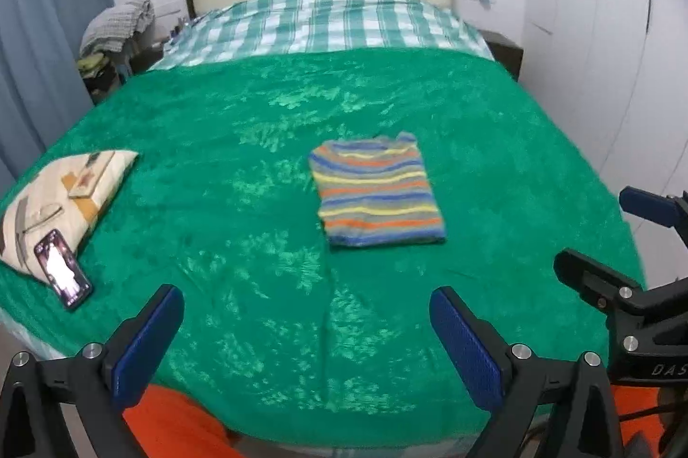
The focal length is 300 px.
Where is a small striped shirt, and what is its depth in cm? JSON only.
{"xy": [376, 195], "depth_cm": 50.6}
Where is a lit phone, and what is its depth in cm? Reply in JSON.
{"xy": [63, 269], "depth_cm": 42.1}
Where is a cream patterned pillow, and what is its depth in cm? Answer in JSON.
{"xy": [60, 202], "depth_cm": 51.3}
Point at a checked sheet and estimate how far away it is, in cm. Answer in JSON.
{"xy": [323, 25], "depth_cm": 133.2}
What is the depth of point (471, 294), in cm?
36.4
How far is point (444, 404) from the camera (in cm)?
27.3
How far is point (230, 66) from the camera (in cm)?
112.5
